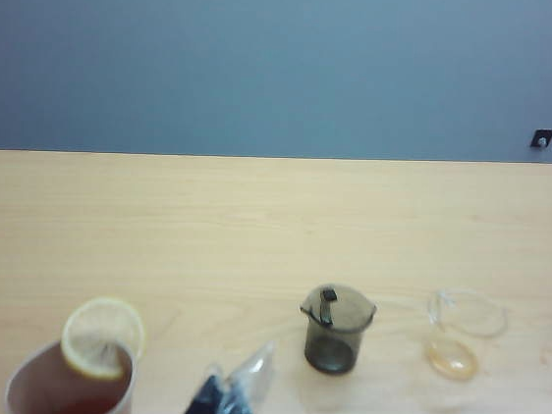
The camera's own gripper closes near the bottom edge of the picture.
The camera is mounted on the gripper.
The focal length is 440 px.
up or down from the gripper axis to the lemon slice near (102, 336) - down
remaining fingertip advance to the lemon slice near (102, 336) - 16.2 centimeters
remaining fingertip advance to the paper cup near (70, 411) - 14.4 centimeters
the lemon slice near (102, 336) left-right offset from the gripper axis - 10.3 centimeters left
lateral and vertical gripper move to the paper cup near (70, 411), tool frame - 13.0 centimeters left / 19.6 centimeters down
